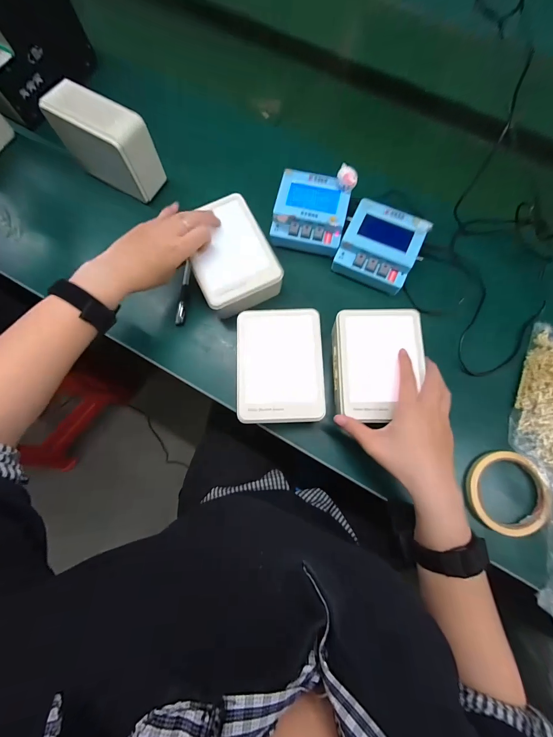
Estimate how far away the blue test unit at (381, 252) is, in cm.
42.7
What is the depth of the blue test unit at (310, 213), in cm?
44.4
